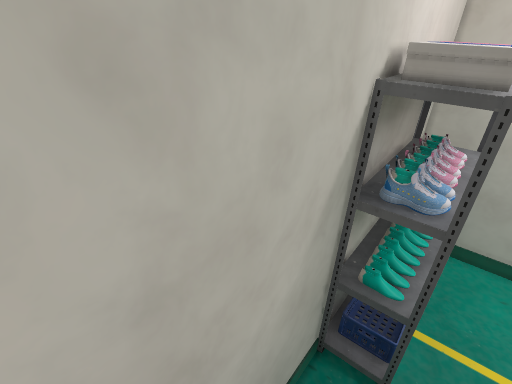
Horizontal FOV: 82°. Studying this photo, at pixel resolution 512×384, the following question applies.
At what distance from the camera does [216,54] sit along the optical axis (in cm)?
43.4

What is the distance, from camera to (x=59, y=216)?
0.333 meters

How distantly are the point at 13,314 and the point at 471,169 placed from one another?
1.884 meters

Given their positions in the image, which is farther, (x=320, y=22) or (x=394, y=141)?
(x=394, y=141)

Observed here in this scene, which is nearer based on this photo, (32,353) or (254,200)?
(32,353)

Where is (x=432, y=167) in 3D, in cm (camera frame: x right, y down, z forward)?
(79.7, -11.1, 133.6)

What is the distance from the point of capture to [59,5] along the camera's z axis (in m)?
0.271

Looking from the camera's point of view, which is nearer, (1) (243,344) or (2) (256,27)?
(2) (256,27)

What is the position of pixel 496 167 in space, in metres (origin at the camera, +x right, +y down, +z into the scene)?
(1.716, -0.175, 2.111)

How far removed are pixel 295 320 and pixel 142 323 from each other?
2.808 feet

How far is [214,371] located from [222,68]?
2.419ft

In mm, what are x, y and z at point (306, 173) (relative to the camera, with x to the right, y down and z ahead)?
(140, -51, 823)

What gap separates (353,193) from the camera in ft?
4.006

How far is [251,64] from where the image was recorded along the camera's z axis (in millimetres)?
500

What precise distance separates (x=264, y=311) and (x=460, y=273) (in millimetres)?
2163

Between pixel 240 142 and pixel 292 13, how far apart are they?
25.4cm

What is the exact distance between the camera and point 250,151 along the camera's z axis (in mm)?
580

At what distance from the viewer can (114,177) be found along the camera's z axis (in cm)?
37.1

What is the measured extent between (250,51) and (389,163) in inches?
51.87

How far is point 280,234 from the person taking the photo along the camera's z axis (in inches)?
32.28

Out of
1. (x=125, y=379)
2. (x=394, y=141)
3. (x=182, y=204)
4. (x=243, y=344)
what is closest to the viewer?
(x=182, y=204)

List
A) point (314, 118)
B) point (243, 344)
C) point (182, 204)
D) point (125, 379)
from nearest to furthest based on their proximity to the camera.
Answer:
point (182, 204) → point (125, 379) → point (314, 118) → point (243, 344)

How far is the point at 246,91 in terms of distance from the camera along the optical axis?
1.683 feet
